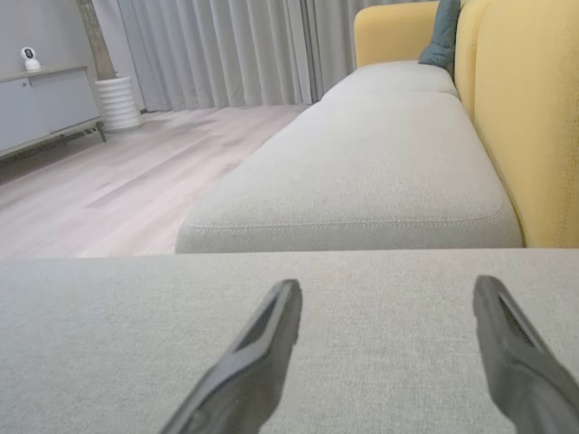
Query: From where this photo was taken, how far away is pixel (411, 318)?
[a] 12.9 in
[b] 1.8 in
[c] 3.5 in
[d] 6.7 in
Result: a
Query: Work out how far the teal pillow near (444, 31) is from the camera's viewpoint.
[a] 86.6 in
[b] 37.4 in
[c] 56.9 in
[d] 24.5 in
Result: a
Query: Checking: how far is pixel (227, 52) from my camera right now?
[a] 315.3 in
[b] 155.8 in
[c] 76.9 in
[d] 38.0 in
Result: b
Query: Estimate how far from the lens pixel (234, 274) is.
[a] 10.0 in
[b] 18.4 in
Result: b
